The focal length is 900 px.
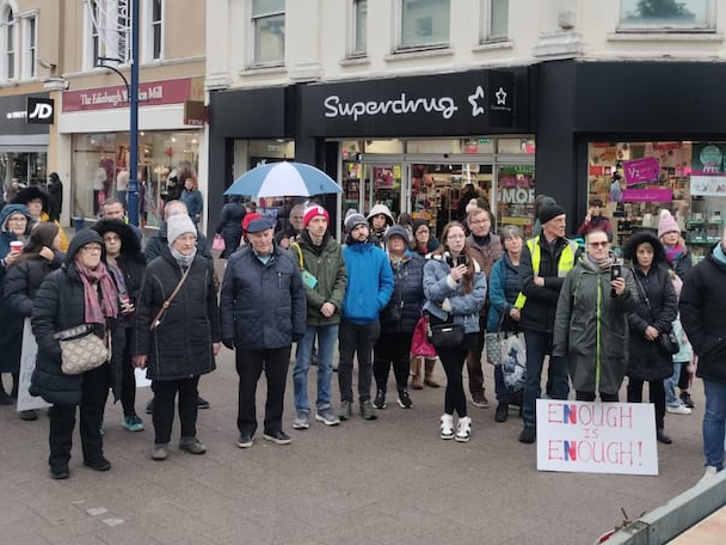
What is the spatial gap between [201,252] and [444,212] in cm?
989

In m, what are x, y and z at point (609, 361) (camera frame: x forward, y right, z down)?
(6.77, 1.86, 0.67)

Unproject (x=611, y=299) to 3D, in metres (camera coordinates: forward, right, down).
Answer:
(6.74, 1.87, 0.20)

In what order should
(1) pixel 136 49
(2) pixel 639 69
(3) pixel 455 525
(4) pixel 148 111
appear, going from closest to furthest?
(3) pixel 455 525, (2) pixel 639 69, (1) pixel 136 49, (4) pixel 148 111

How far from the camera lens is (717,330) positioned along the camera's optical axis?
6.21 meters

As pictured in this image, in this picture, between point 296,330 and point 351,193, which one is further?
point 351,193

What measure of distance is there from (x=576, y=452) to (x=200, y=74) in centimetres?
1644

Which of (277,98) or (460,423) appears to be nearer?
(460,423)

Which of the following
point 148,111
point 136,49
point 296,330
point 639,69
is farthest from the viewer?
point 148,111

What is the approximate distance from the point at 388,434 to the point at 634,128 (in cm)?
819

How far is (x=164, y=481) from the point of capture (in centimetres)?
643

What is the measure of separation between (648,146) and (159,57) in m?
13.2

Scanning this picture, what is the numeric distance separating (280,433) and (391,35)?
1108cm

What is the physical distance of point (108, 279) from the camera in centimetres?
678

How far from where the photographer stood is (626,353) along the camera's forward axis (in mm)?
6806

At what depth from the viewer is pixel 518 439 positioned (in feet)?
24.6

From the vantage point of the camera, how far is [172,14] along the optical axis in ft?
72.3

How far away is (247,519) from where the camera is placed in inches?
223

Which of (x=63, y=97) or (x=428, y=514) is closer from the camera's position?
(x=428, y=514)

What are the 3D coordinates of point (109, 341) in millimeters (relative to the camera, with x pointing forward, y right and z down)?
(6766, -1883, 510)

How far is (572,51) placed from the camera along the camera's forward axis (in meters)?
14.0

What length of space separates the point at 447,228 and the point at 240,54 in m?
13.4

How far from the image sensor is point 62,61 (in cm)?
2637
